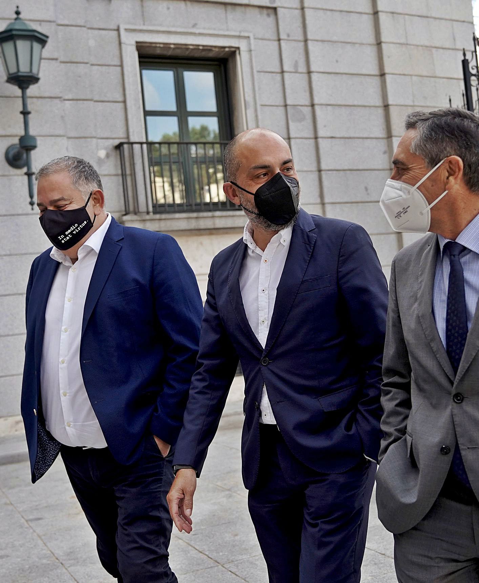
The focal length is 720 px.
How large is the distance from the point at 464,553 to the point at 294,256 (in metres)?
1.20

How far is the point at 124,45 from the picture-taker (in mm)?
9609

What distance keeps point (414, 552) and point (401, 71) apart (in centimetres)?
1021

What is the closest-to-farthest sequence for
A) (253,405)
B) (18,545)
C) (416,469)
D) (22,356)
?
(416,469) → (253,405) → (18,545) → (22,356)

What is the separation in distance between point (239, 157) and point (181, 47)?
773 centimetres

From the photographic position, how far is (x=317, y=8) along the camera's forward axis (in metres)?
10.8

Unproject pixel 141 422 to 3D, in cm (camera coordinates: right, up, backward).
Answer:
(-43, -58, -318)

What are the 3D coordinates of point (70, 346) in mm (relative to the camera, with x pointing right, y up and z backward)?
(-768, -248, -3285)

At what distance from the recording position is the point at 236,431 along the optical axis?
8508 millimetres

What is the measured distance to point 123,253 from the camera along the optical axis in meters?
3.37

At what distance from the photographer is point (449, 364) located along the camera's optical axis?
6.92 feet

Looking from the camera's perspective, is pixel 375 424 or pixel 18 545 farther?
pixel 18 545

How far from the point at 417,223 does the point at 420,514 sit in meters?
0.90

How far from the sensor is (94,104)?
9.50m

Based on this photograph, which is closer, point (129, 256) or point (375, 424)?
point (375, 424)

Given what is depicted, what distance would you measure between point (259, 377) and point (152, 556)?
953mm

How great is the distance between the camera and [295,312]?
8.82 feet

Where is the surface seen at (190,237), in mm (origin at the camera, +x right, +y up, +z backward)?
(-672, 744, -9977)

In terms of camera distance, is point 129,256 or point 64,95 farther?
point 64,95

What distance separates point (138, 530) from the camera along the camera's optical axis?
10.1ft

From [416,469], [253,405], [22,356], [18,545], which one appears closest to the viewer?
[416,469]

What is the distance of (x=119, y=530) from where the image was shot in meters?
3.14

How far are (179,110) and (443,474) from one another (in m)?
9.04
